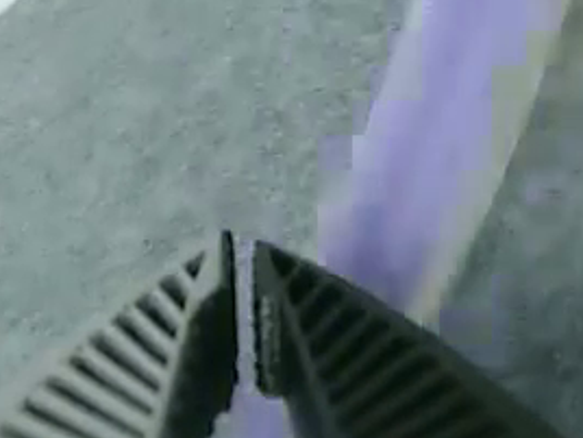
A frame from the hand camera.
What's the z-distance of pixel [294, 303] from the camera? Somewhere near 119 millimetres.
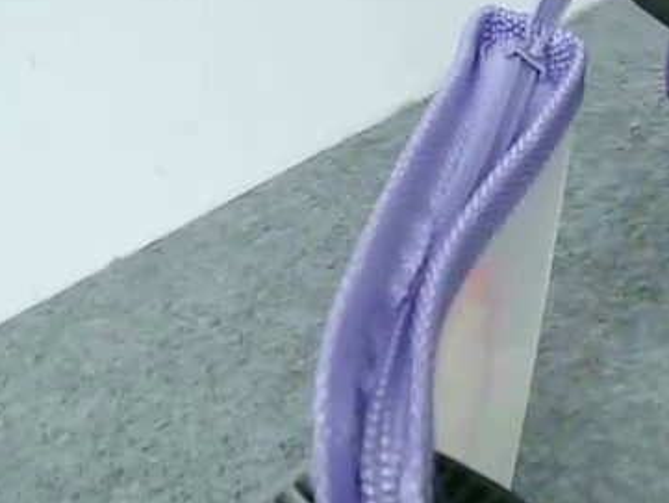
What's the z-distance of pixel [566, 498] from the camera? Somewhere near 314 millimetres.
